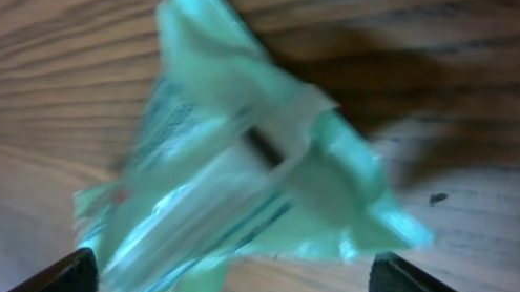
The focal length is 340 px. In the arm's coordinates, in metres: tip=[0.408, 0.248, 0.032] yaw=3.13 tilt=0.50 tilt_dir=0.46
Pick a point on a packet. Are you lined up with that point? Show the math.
Packet: at (252, 181)
Going straight down, the gripper lands at: (278, 182)
Offset right in the picture ≈ 0.004 m
Offset up in the picture ≈ 0.031 m
Picture right, in the arm's axes = (cos(yaw), sin(yaw)) = (cos(3.13), sin(3.13)) = (-1.000, 0.012)
Picture up, in the arm's axes = (-sin(yaw), cos(yaw)) = (-0.012, -1.000)
Move = offset right * picture right + offset up * picture up = 0.004 * (-1.000, 0.012) + 0.031 * (-0.012, -1.000) = (-0.004, -0.031) m
New position = tip + move = (0.408, 0.248) + (-0.004, -0.031) = (0.404, 0.217) m
Distance to move = sqrt((-0.004)^2 + (-0.031)^2) = 0.031 m
Lined up (within 0.02 m)? 0.031 >= 0.02, so no
